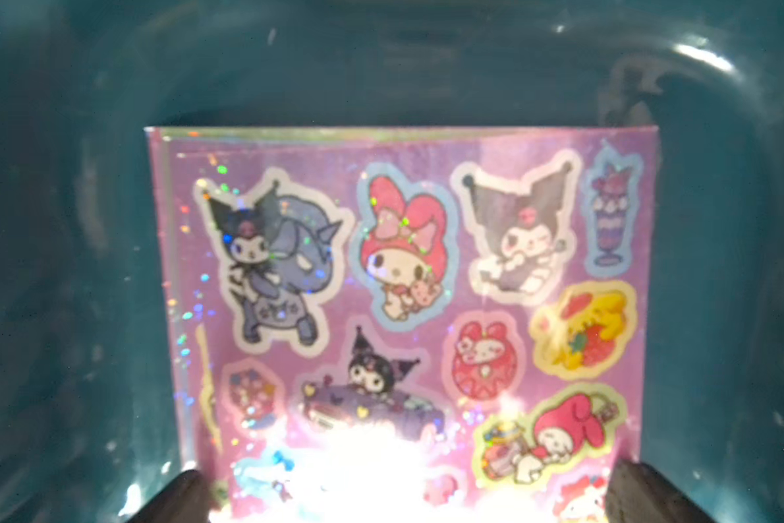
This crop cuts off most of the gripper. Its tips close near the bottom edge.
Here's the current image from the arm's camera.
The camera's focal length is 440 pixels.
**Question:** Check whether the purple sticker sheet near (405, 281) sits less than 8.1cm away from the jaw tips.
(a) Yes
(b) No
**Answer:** a

